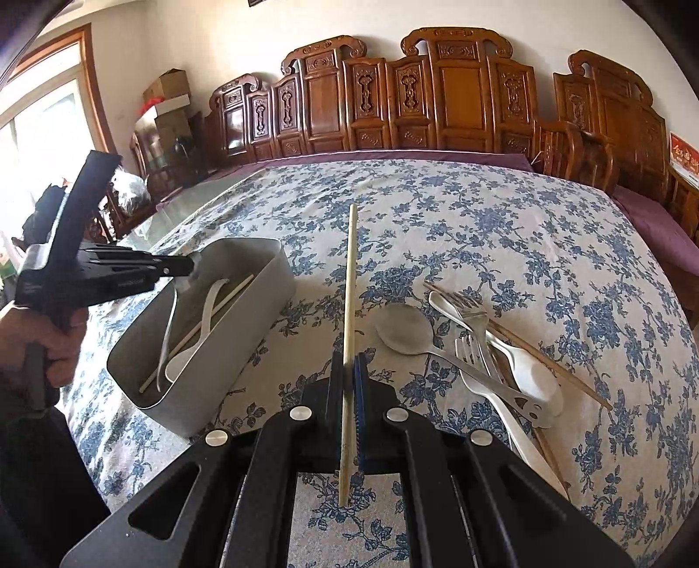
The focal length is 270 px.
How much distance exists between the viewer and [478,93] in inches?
32.44

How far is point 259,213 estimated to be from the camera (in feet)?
1.580

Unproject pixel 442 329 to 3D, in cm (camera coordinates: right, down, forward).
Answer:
(8.0, 2.9, 21.6)

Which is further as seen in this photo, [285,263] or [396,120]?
[396,120]

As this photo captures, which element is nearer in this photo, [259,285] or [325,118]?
[259,285]

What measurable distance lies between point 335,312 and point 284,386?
0.085 m

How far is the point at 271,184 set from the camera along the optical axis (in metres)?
0.607

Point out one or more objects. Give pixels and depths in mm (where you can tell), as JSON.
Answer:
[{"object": "flowery cloth", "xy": [524, 245], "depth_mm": 278}, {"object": "pale chopstick", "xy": [350, 306]}, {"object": "white spoon", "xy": [181, 361]}]

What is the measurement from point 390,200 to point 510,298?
26.2 centimetres

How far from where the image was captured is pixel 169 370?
19.3cm

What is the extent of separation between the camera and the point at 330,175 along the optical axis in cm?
56.9

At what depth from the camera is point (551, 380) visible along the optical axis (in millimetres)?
146

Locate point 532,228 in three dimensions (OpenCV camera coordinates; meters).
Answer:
(0.258, -0.093, 0.304)

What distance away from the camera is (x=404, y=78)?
929 millimetres

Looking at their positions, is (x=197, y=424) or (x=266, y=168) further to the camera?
(x=266, y=168)

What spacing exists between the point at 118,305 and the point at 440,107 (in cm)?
132.4

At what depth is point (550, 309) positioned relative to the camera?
0.670 ft

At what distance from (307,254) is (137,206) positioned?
1.814m
